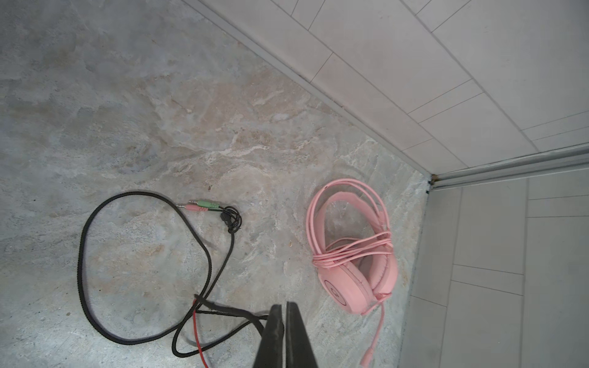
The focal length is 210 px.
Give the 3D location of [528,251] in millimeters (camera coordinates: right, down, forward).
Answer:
(485, 98, 410)

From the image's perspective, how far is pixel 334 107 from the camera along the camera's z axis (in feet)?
1.577

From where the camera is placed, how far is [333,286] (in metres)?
0.358

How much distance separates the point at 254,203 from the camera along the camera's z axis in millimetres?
382

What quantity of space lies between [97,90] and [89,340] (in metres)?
0.330

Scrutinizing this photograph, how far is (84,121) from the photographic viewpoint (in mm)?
298

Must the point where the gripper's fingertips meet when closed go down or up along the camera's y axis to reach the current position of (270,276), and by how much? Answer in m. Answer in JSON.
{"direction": "down", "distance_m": 0.084}

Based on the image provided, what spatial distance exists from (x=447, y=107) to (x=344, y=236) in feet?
1.056

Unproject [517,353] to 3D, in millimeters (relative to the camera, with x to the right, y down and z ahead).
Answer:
(423, 261, 372)

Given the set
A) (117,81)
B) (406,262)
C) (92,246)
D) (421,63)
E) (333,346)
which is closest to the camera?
(92,246)

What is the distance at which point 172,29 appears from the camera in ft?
1.179

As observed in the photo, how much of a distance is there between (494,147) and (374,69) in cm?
32.1

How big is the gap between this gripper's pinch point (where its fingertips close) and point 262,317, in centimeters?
31.1

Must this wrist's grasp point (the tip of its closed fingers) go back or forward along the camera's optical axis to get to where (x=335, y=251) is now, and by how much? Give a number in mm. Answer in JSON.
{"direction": "forward", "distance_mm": 273}

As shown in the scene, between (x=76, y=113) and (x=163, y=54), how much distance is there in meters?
0.156

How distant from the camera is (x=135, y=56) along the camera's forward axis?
0.333m

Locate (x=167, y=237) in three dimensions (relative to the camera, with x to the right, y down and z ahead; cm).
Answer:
(-18.2, 5.7, 32.4)

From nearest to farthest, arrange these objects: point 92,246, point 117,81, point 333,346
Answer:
point 92,246
point 117,81
point 333,346

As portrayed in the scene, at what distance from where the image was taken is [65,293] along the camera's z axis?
0.892 ft

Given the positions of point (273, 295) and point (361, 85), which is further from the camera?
point (361, 85)

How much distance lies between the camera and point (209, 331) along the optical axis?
0.332 meters

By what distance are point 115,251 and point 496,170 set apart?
783 millimetres

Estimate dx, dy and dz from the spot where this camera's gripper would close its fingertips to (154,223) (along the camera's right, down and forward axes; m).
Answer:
(-0.197, -0.014, 0.224)

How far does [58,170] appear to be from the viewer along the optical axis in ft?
0.925

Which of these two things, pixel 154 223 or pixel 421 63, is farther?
pixel 421 63

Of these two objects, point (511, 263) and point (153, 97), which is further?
point (511, 263)

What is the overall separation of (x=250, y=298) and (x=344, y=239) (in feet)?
0.729
